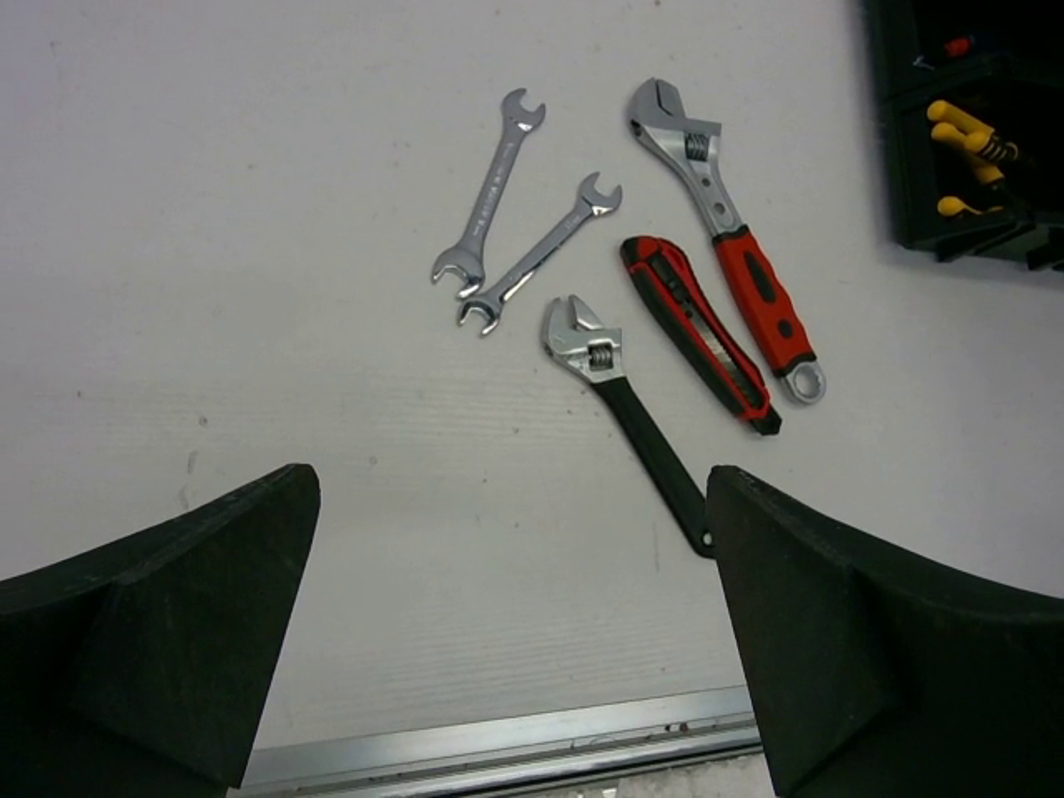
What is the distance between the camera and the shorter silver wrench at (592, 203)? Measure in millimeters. 433 millimeters
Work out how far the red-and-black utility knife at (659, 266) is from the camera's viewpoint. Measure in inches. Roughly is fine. 16 inches
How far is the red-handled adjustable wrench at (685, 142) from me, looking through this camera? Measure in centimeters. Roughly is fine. 45 centimeters
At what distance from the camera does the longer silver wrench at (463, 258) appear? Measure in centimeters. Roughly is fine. 40 centimeters
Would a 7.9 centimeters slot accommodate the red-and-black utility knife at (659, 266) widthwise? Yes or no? Yes
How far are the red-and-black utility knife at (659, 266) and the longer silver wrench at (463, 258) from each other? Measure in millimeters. 126 millimeters
